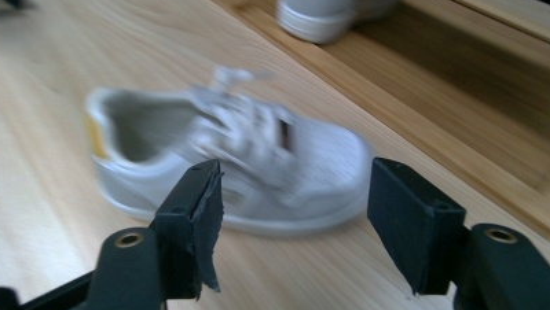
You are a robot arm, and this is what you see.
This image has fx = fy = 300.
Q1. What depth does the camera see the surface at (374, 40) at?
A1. 292 mm

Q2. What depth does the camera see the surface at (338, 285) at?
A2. 163 mm

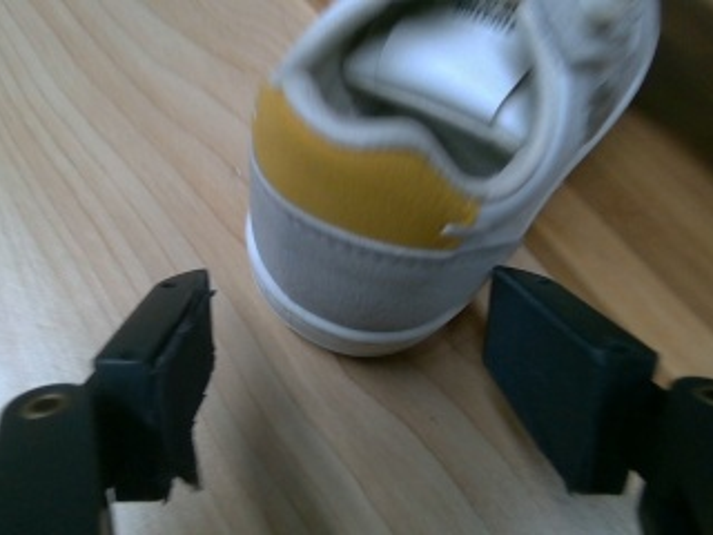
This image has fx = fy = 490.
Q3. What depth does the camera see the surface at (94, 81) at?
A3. 157 mm

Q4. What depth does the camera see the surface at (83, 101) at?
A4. 152 mm

